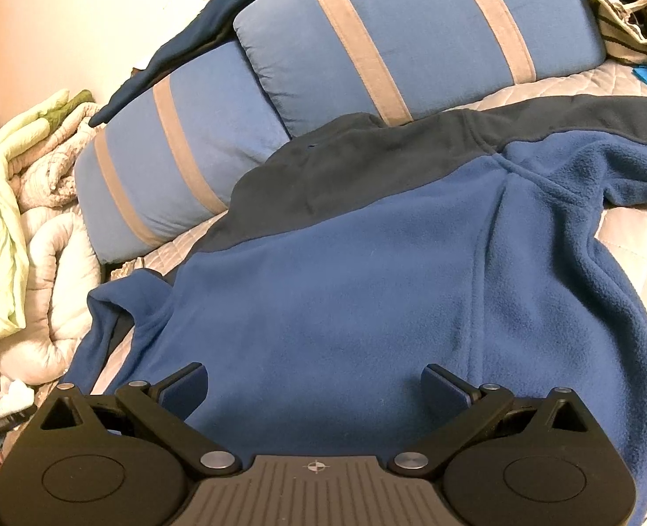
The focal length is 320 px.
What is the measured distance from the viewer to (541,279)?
0.163 m

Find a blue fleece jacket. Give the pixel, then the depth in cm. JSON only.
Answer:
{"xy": [363, 279], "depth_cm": 23.3}

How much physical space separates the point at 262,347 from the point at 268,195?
0.823ft

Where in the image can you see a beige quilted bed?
(635, 234)

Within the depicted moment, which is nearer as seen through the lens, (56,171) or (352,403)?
(352,403)

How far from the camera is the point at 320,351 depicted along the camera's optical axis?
206 mm

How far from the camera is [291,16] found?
0.410 m

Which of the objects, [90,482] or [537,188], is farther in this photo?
[537,188]

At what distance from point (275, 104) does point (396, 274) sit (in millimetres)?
411

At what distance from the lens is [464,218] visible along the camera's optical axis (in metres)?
0.230

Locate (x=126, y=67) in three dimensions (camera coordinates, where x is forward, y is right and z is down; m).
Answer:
(0.755, -0.599, -0.622)

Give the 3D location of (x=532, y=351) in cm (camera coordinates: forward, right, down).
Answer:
(13.5, 10.4, 4.1)

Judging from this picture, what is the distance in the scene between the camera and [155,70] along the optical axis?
510mm

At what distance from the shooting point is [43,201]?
0.606 metres

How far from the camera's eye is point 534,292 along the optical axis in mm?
159

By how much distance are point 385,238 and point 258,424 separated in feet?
0.536

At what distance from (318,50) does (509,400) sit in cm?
50.3

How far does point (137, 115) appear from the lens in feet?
1.782

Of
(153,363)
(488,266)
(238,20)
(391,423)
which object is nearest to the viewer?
(391,423)

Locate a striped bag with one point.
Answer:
[622, 23]
